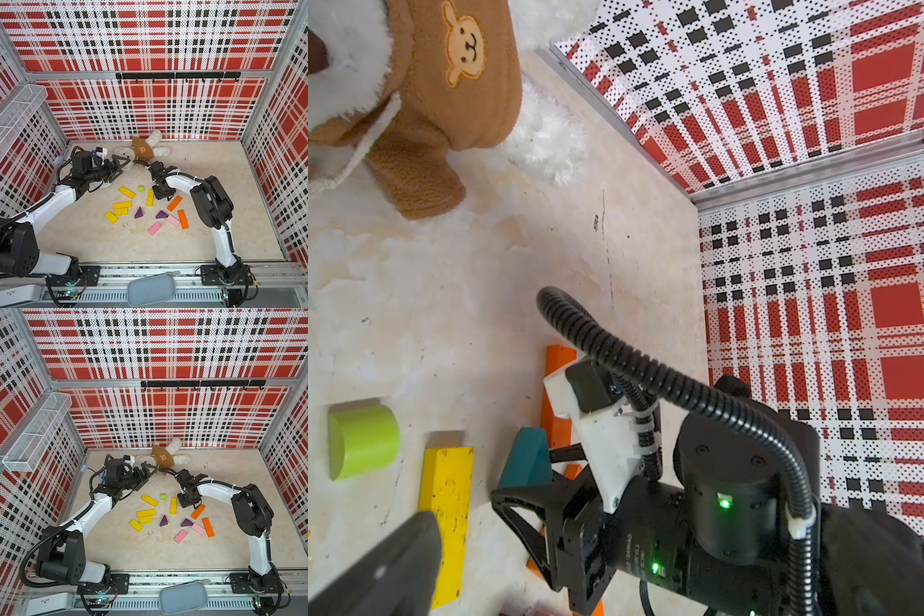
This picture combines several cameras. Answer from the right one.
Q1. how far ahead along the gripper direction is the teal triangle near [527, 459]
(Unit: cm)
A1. 17.2 centimeters

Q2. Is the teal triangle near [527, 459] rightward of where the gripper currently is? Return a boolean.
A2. False

